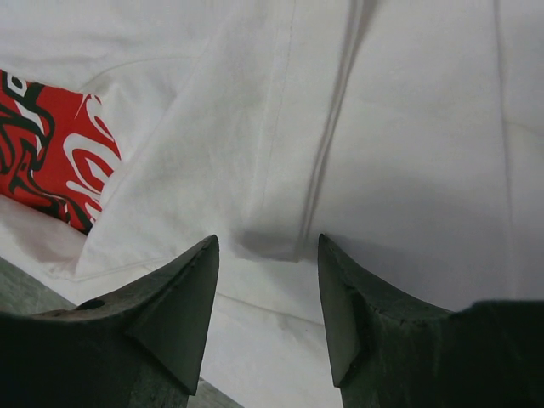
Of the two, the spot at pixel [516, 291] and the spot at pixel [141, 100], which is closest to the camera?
The spot at pixel [516, 291] is closer.
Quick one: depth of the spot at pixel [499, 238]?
The spot at pixel [499, 238] sits about 11.6 centimeters away.
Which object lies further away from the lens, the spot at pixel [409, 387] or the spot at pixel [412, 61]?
It's the spot at pixel [412, 61].
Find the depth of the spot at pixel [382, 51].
10.7 centimeters from the camera.
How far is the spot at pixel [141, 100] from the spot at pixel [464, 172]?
Close to 14.1 centimeters.
